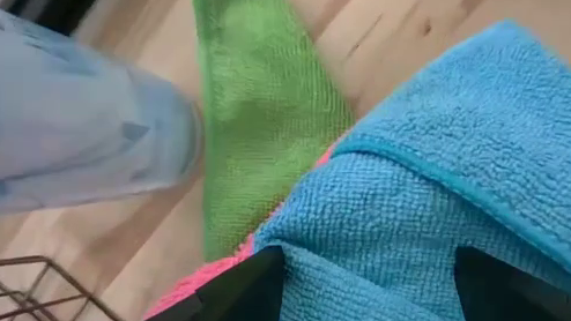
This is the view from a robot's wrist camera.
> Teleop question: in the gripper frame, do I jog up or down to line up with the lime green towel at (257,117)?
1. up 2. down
1
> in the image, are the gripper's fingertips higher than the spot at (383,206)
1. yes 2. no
2
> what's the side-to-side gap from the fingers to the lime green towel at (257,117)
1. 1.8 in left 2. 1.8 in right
1
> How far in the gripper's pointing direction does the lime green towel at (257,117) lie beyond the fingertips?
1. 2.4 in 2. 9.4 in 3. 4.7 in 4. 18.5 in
1
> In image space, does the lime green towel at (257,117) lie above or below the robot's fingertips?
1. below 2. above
2
